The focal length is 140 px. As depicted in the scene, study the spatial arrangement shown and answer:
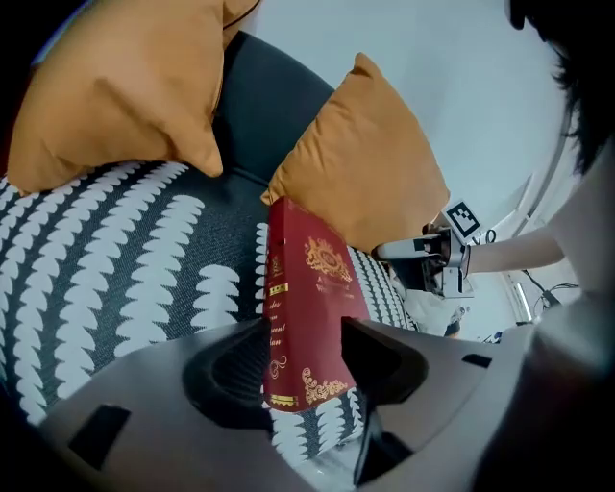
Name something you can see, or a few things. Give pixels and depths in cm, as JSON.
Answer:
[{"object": "book", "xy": [305, 297], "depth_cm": 15.5}]

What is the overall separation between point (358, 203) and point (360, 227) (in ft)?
0.26

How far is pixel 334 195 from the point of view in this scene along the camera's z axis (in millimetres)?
292

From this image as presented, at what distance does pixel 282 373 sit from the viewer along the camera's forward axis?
101 mm

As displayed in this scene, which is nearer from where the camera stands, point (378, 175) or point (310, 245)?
point (310, 245)

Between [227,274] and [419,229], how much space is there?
21.40 inches

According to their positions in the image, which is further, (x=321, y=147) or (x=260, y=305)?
(x=321, y=147)

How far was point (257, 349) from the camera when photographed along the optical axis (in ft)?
0.24

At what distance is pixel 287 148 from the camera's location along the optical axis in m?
0.30

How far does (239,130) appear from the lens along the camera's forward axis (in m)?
0.25

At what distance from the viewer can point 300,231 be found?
0.22m

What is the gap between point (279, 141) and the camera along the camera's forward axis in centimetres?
28.5

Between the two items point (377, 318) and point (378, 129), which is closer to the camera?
point (378, 129)

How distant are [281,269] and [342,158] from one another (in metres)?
0.23

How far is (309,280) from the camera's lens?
0.17 m

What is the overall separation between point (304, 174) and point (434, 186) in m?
0.38

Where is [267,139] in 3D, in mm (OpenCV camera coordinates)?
(-90, -246, 278)

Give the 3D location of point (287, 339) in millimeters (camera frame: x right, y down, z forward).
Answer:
(-18, 82, 117)
